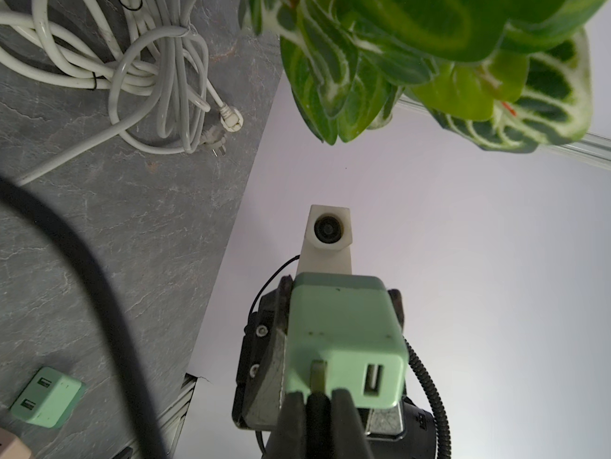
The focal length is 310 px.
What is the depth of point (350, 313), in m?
0.11
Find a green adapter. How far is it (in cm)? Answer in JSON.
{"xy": [346, 346], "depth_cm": 9.7}
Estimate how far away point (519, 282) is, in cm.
66.4
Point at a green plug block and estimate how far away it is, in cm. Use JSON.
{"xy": [44, 406], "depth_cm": 27.9}
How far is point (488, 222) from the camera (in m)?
0.67
